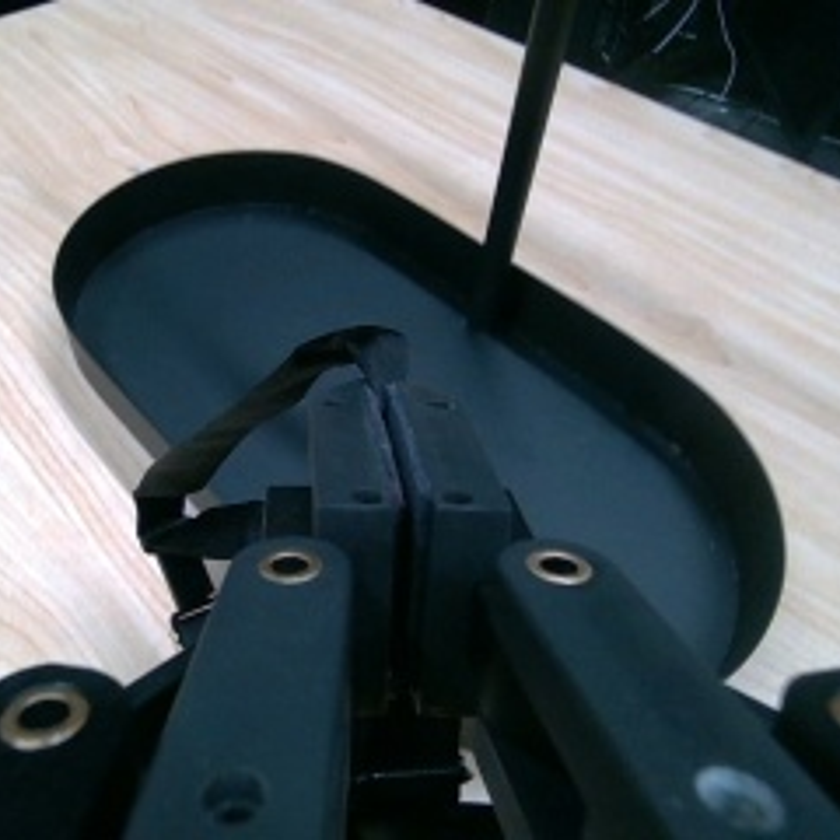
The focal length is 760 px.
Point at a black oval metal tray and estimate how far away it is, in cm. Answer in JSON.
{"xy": [250, 250], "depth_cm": 35.3}
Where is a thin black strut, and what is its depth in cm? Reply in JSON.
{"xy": [495, 292], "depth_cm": 30.1}
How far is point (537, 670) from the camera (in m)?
0.06
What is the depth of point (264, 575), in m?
0.07
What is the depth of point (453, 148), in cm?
41.7
